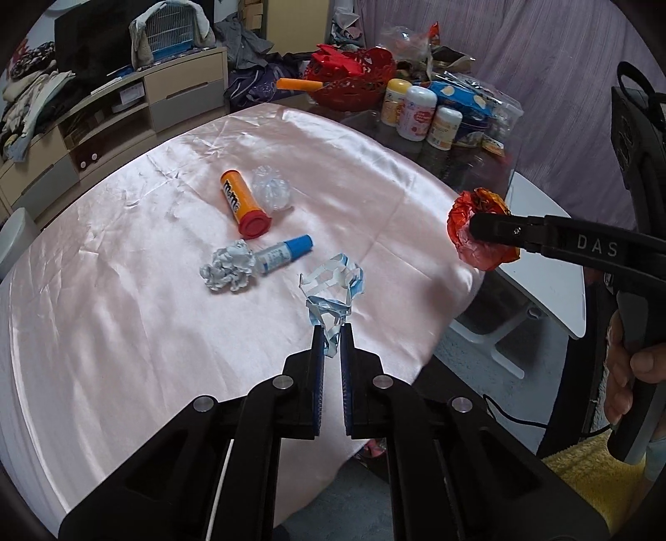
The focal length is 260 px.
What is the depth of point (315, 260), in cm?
23.9
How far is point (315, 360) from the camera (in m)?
0.095
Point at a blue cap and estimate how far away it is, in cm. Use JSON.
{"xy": [299, 245], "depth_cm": 23.4}
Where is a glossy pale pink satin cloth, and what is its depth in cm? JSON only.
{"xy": [125, 291], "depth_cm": 19.2}
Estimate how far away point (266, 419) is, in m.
0.062
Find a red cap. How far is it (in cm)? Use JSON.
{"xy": [254, 224], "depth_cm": 23.8}
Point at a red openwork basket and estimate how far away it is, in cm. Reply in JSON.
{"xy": [354, 79], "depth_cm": 37.6}
